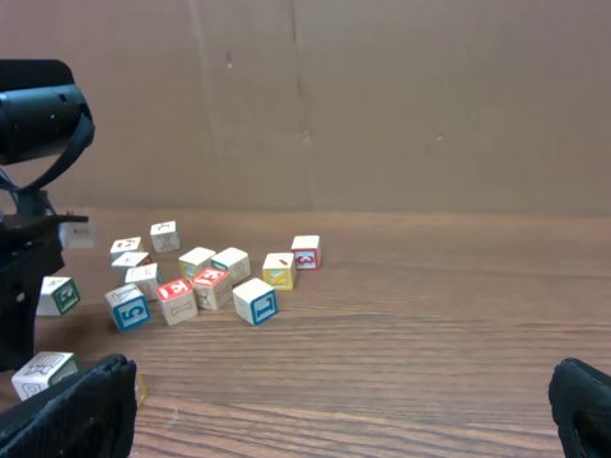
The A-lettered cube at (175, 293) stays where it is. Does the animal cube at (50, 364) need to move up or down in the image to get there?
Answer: up
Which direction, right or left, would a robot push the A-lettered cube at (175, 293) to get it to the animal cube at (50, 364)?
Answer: left
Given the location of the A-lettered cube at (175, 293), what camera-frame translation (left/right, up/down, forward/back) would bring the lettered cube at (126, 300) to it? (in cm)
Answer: right 4.6 cm, up 0.7 cm, forward 0.4 cm
